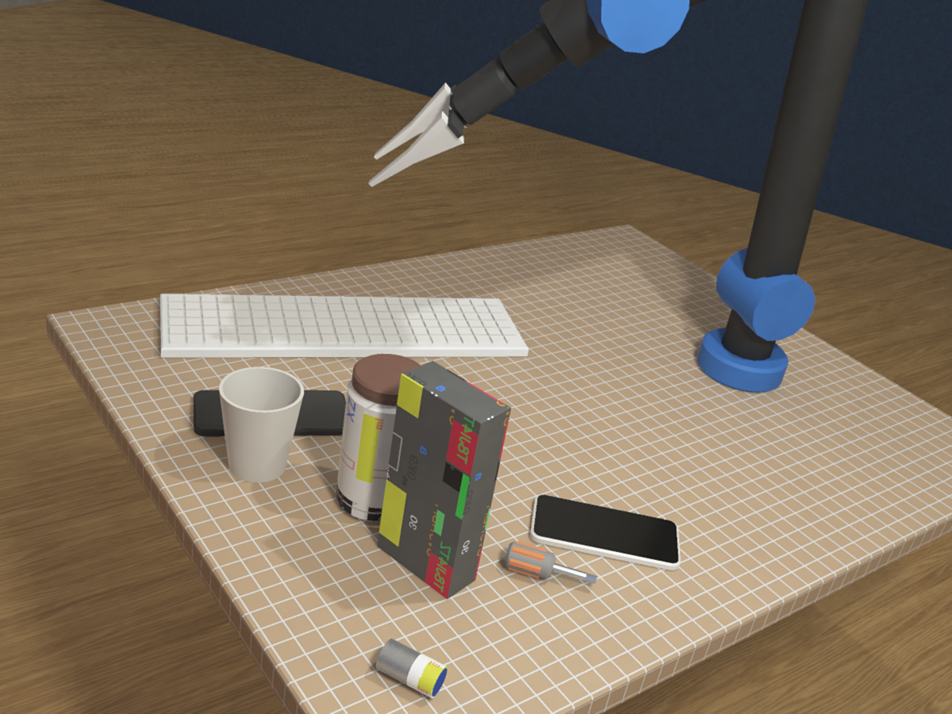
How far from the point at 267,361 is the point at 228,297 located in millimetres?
129

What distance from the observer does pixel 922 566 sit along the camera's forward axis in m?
2.060

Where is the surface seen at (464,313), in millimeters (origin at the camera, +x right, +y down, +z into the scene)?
(-15, -55, 1310)

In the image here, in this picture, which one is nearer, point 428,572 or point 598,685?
point 598,685

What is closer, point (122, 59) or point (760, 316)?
point (760, 316)

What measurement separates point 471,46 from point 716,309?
116.12 inches

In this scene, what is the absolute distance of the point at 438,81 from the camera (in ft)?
14.042

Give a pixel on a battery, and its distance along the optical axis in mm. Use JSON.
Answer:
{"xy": [412, 668], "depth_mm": 785}

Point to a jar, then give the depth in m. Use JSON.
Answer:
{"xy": [369, 433], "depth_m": 0.904}

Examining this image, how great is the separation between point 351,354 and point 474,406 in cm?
41.9

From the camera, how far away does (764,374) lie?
4.163ft

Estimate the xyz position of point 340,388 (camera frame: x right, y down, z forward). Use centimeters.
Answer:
(-15.1, 3.5, 114.7)

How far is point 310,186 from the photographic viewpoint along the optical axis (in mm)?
3270

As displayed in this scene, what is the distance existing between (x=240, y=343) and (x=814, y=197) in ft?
2.228

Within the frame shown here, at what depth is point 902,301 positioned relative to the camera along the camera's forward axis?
10.562ft

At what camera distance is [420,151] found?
97.6cm

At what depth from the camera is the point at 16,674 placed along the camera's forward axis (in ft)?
4.914

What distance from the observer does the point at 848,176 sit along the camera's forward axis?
12.287 feet

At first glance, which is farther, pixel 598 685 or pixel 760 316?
pixel 760 316
